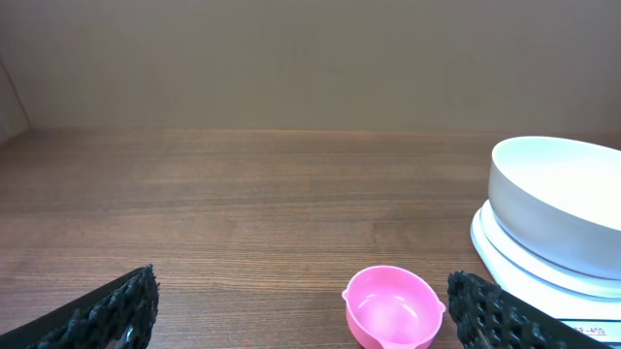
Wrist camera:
Should the scale seen at (589, 313) go left or right if it is to be horizontally centred in this photo?

Left.

Will a move to the left bring the gripper farther from the white bowl seen at (555, 174)? Return a boolean.

True

What horizontal direction in the frame should the pink scoop seen at (395, 306) be shifted so that it lines up with the gripper?

Left.

Measured from the white bowl seen at (555, 174), is the scale seen at (589, 313) up or down in the camera frame?

Down.

